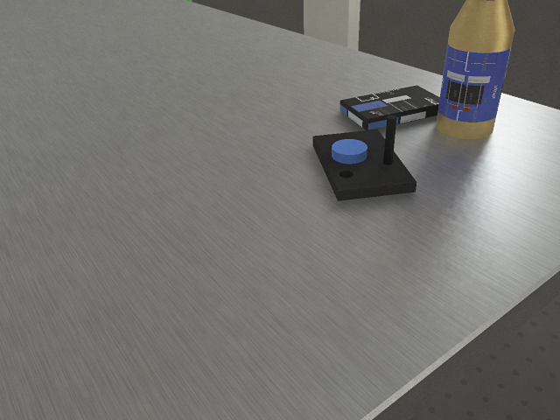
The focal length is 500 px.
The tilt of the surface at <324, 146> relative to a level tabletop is 1 degree.
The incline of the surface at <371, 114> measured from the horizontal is 2 degrees.
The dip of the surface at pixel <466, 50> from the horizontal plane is 89 degrees.
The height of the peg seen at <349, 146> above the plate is 0.7 centimetres.
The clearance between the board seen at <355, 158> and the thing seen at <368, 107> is 1.6 centimetres.
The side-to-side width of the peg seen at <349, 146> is 2.6 centimetres.
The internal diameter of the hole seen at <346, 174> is 1.0 centimetres.
